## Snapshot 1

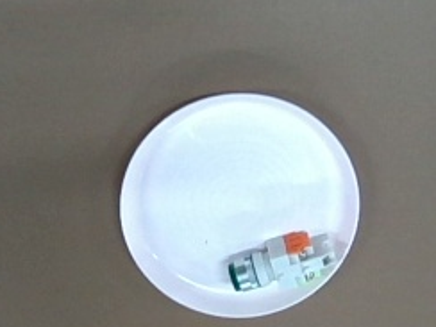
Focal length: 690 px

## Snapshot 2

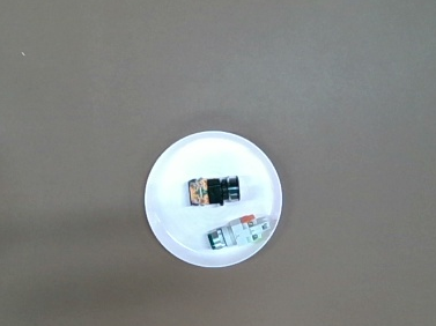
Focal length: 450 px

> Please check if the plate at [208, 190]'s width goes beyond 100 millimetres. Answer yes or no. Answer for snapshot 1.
yes
